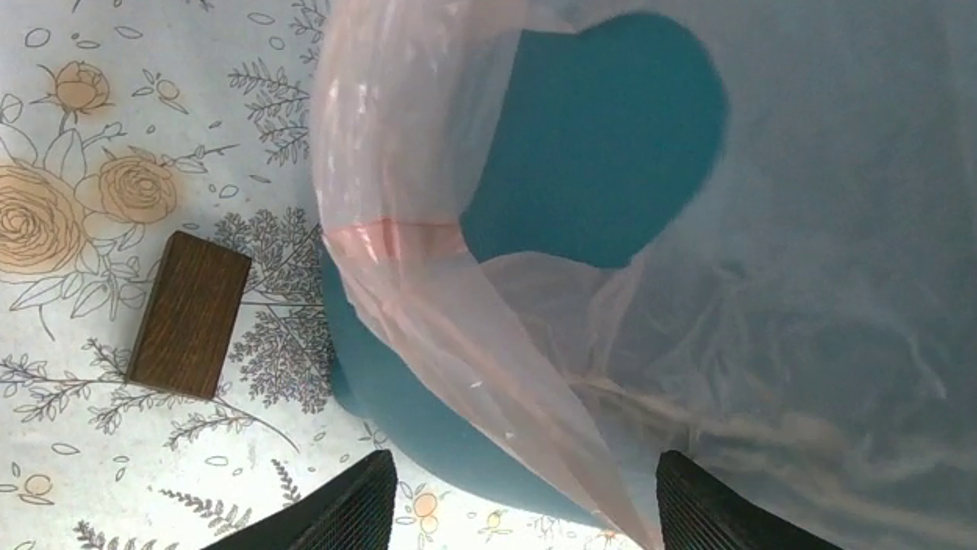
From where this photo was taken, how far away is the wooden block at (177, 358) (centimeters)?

25.0 cm

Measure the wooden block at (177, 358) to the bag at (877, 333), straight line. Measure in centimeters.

23.4 cm

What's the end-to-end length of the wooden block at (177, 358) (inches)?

2.3 in

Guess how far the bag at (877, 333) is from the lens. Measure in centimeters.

12.7 cm

